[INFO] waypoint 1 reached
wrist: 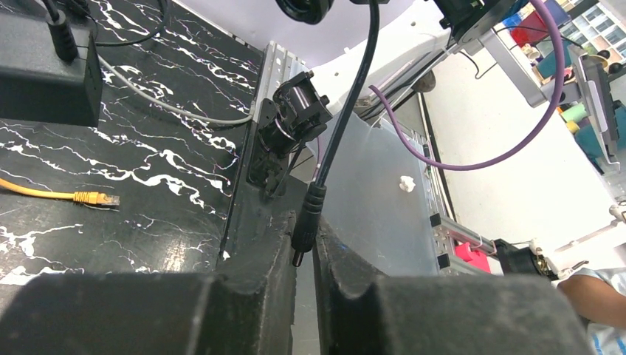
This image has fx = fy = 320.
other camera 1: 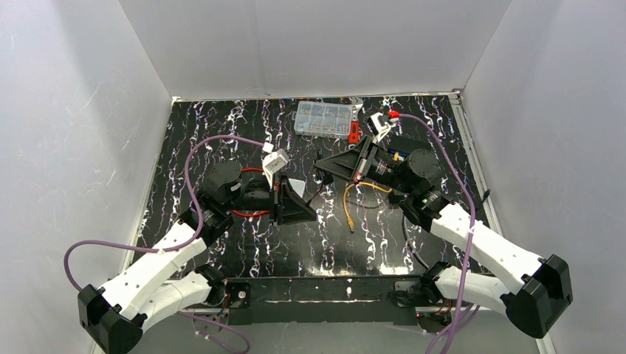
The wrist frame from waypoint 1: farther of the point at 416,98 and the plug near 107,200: the point at 416,98
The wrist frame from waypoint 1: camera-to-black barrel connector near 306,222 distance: 5.0 in
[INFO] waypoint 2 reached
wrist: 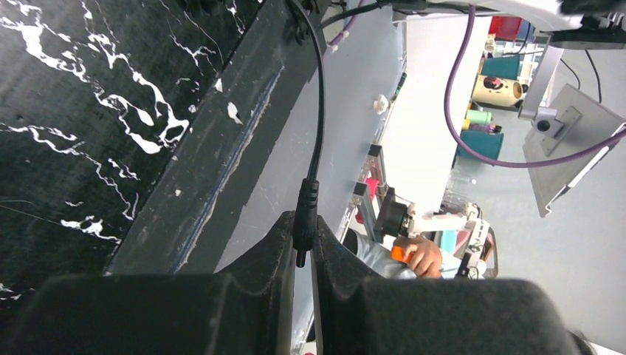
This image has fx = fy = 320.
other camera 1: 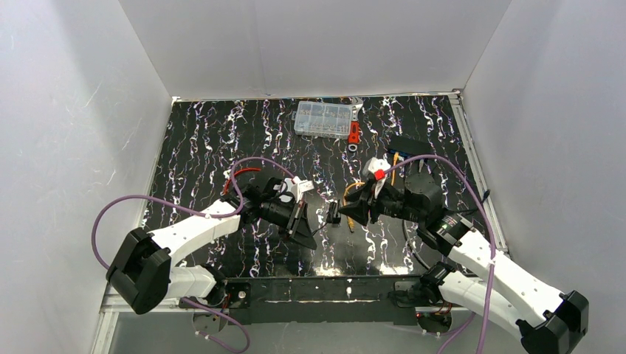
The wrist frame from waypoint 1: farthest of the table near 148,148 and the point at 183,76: the point at 183,76
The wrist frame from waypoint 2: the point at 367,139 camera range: 29.5 in
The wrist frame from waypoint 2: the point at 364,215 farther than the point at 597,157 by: 14.7 in
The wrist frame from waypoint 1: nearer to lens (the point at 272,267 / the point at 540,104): the point at 272,267
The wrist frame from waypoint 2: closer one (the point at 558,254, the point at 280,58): the point at 280,58
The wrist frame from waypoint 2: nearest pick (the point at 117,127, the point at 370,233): the point at 117,127
